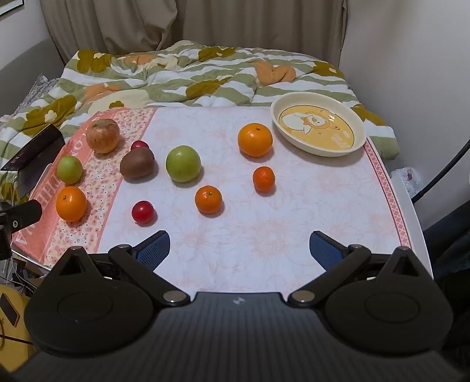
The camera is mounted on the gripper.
Reading the scene right to left like a line of text, which comes first, the medium orange at (255, 137) or the kiwi?
the medium orange
If you're looking at the small red tomato at (142, 212) in the image and want to look at the medium orange at (255, 137) next, which way do you shift your gaze, left or right?
right
Hit the kiwi from its right side, as seen in the image: would it move toward the picture's middle?
no
Using top-left origin pixel coordinates, which of the medium orange at (255, 137) or the small red tomato at (142, 212) has the maximum vertical coordinate?
the small red tomato
